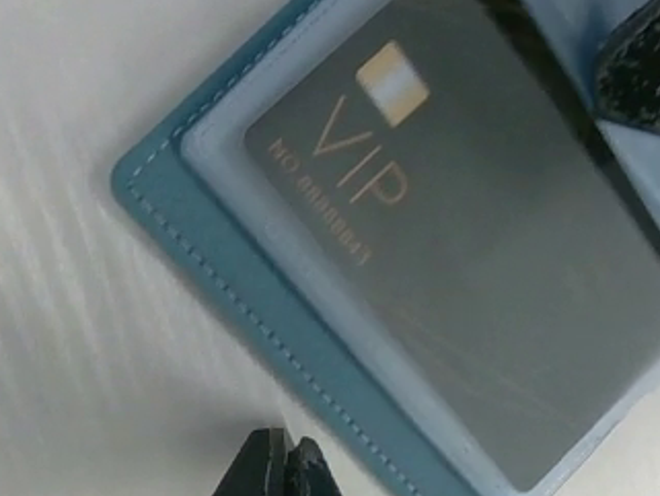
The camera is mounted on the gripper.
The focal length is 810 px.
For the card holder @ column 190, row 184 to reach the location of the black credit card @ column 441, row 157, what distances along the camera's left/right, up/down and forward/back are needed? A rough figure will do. right 4 cm, up 1 cm and forward 0 cm
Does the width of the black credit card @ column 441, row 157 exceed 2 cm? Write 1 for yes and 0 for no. 1
